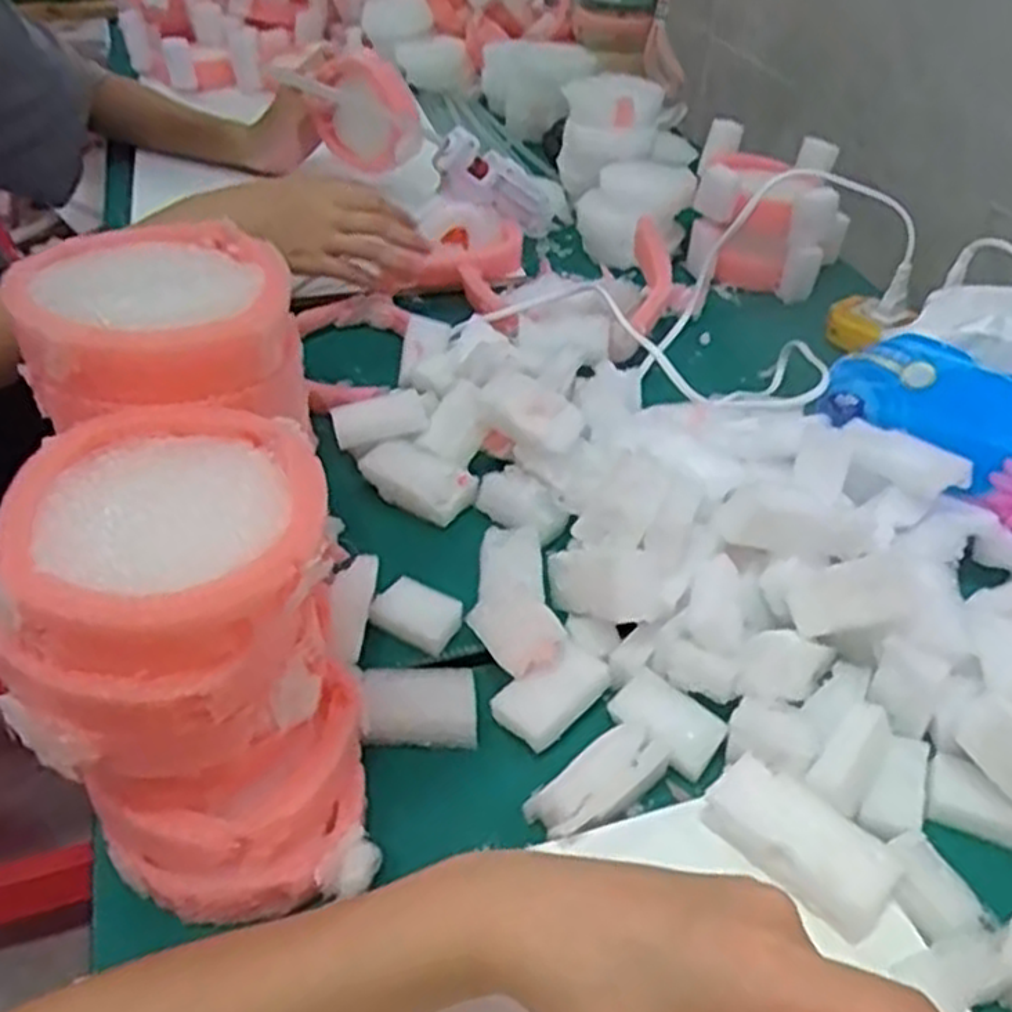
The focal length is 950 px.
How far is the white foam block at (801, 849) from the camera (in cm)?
37.1
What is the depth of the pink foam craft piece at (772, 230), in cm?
75.5
